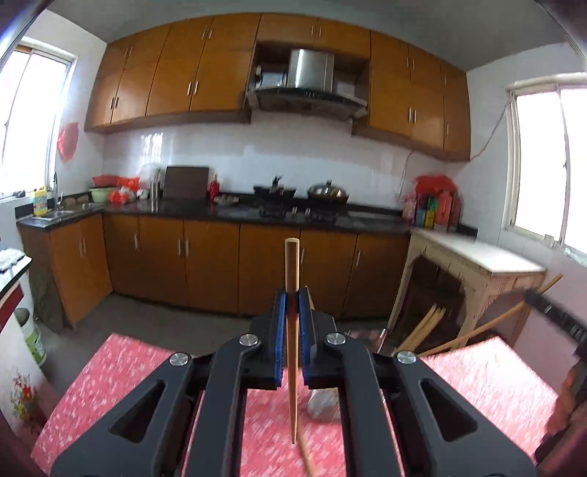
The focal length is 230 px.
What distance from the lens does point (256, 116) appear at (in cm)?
171.5

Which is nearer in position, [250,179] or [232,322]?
[232,322]

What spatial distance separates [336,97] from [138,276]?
193.8cm

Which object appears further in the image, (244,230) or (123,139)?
(123,139)

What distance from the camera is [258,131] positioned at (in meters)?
1.749

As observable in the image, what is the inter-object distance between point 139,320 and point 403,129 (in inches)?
94.79

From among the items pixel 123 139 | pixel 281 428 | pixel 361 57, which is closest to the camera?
pixel 281 428

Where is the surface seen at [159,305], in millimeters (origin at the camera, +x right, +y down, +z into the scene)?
(-1045, 526, 1503)

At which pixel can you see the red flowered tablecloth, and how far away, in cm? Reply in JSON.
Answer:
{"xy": [121, 374], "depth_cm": 30.4}

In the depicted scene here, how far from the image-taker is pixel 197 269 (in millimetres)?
1422

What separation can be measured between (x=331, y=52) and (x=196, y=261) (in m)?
1.858

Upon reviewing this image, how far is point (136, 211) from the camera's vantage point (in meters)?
1.307

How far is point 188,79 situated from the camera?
1251mm

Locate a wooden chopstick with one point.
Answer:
(292, 264)

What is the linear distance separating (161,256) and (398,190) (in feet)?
6.802

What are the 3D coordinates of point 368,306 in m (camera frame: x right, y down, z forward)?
(0.580, 0.523, 1.607)

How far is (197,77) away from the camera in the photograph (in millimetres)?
1256

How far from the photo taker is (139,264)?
1388mm

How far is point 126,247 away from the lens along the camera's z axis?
134.7cm
